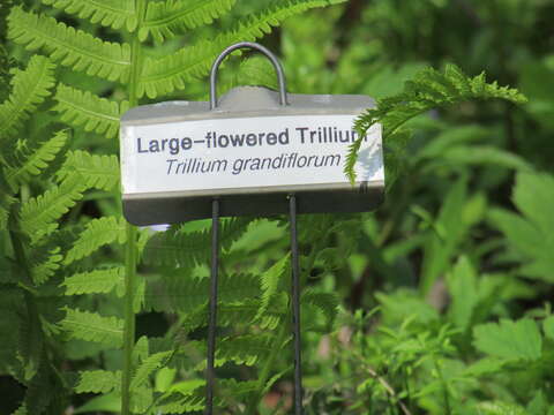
Is the metal sign plate less than 6.2 in from the camera?
No.
Is the wire loop handle less than 25 in from the camera?
Yes.
Is the spot at pixel x=221, y=181 less than 7 in from the camera?
No.
Is the fern leaflet near x=425, y=102 less than 35 in from the camera?
Yes.
